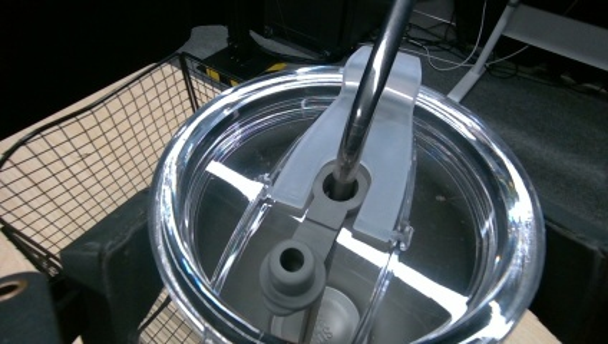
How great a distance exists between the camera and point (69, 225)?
35.2 cm

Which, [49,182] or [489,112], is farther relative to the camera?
[489,112]

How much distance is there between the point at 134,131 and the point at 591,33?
1811 millimetres

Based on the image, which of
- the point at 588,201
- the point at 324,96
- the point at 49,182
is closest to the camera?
the point at 324,96

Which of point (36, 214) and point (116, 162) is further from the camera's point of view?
point (116, 162)

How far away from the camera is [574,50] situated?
54.91 inches

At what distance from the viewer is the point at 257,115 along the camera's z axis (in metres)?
0.11

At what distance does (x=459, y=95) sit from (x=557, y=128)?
1.539 feet

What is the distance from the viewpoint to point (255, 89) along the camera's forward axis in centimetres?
10.8

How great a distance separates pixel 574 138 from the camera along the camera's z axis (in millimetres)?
1406

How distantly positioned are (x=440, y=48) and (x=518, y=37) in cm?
41.9

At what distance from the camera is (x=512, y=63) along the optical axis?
1.72 meters

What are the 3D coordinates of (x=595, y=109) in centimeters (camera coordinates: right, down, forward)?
(146.4, -31.1, 155.2)

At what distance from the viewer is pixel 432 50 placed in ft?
5.82

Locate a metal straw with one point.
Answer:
(366, 92)

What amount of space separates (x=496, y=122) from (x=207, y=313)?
5.518ft

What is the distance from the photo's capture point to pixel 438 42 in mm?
1817

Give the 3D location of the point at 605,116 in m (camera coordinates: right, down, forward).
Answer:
(1.479, -0.269, 1.518)
